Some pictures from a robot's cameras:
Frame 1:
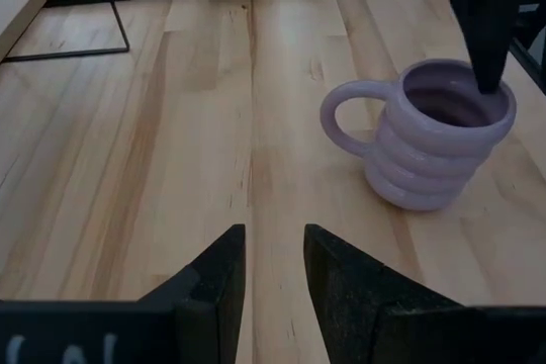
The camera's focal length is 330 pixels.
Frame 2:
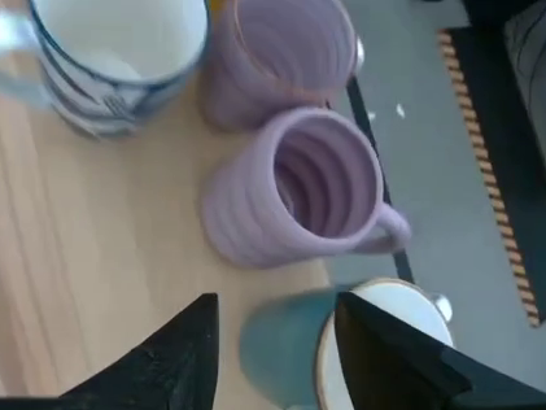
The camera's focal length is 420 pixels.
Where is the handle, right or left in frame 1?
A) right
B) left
A)
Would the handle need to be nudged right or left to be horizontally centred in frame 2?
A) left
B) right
A)
